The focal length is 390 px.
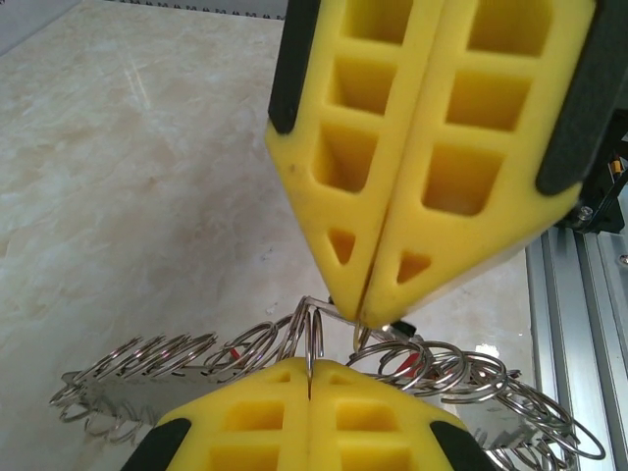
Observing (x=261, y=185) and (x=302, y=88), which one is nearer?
(x=302, y=88)

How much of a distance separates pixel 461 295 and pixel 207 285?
20.5cm

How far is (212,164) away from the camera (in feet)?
1.33

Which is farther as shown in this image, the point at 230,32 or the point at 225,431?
the point at 230,32

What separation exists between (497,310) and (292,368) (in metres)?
0.26

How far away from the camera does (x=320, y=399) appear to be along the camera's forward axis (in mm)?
71

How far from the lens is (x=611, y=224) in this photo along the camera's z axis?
336 millimetres

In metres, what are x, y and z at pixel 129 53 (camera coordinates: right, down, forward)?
(-0.258, -0.267, 0.552)

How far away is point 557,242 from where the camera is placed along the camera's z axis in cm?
33.7

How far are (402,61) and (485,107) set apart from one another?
0.01 m

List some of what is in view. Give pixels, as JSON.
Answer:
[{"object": "thin metal key", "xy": [332, 307]}, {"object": "keyring", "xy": [167, 358]}]

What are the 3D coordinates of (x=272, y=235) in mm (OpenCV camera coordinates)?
(-31, -2, 347)

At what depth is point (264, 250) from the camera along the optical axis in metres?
0.34

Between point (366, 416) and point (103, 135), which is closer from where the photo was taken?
point (366, 416)

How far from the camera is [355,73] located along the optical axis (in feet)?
0.21

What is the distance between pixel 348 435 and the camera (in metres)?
0.06

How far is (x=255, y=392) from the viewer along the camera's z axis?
0.07 meters

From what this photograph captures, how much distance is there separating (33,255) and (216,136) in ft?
0.70
